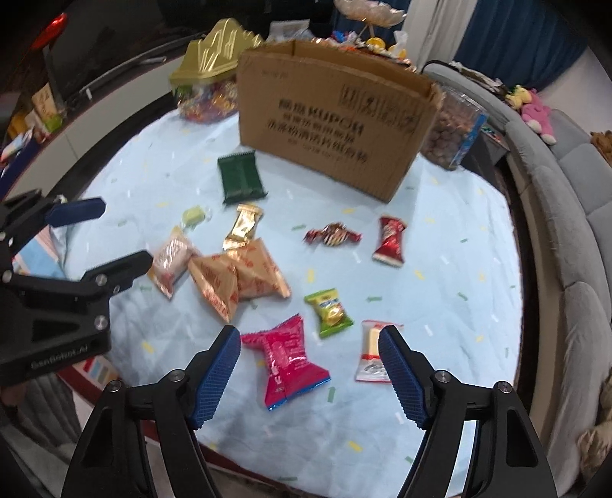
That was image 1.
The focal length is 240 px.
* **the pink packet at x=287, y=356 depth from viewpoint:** 16.5 cm
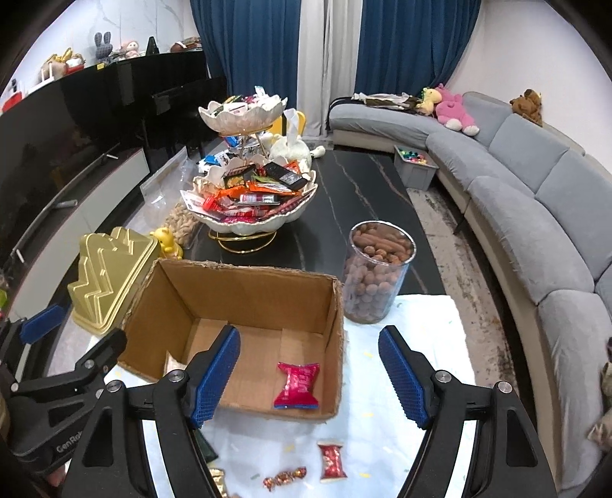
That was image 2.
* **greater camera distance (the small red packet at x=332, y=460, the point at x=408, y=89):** the point at x=408, y=89
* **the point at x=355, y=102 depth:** 162.7 cm
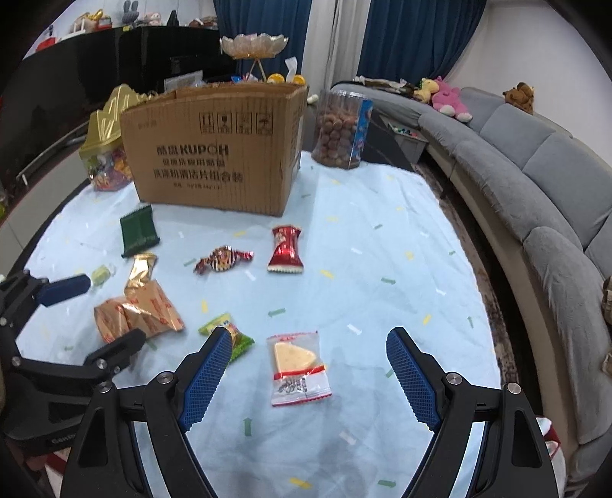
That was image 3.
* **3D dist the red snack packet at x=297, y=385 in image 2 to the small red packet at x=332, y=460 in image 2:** 11.6 cm
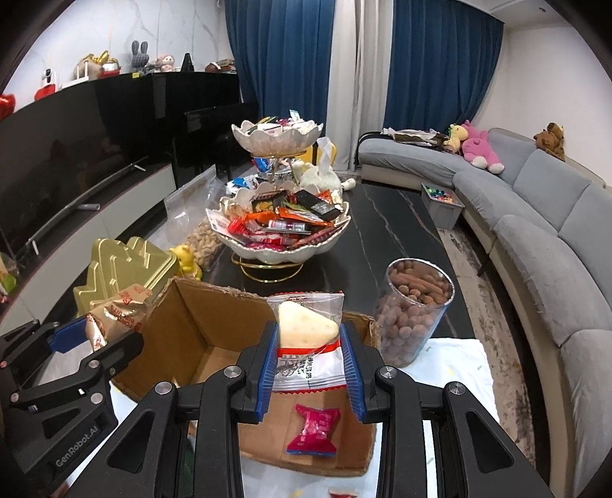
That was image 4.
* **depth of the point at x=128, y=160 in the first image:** 28.4 cm
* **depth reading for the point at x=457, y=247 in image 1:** 27.5 cm
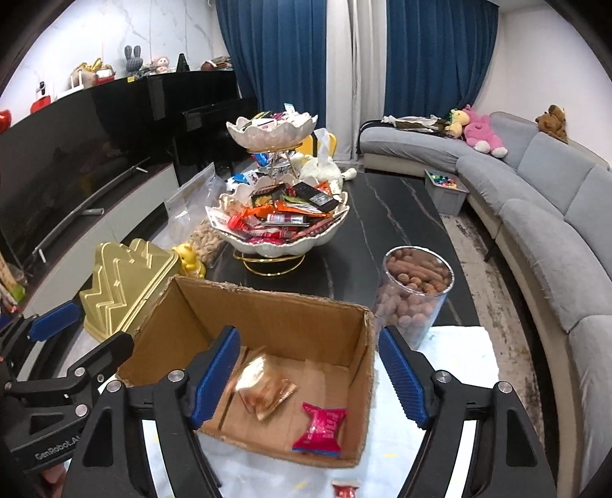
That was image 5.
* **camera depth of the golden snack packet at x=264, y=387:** 25.6 cm
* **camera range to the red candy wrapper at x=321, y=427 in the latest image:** 22.6 cm
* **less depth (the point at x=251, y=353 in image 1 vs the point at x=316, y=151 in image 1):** the point at x=251, y=353 in image 1
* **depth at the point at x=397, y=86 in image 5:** 174.7 cm
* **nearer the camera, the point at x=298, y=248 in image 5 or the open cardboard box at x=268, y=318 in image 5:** the open cardboard box at x=268, y=318 in image 5
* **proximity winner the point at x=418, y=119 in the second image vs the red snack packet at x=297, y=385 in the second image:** the red snack packet at x=297, y=385 in the second image
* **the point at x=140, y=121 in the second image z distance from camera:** 106.0 cm
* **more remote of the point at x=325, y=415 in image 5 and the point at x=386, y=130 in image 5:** the point at x=386, y=130 in image 5
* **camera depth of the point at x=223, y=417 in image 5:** 25.5 cm
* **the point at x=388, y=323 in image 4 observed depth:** 29.2 cm
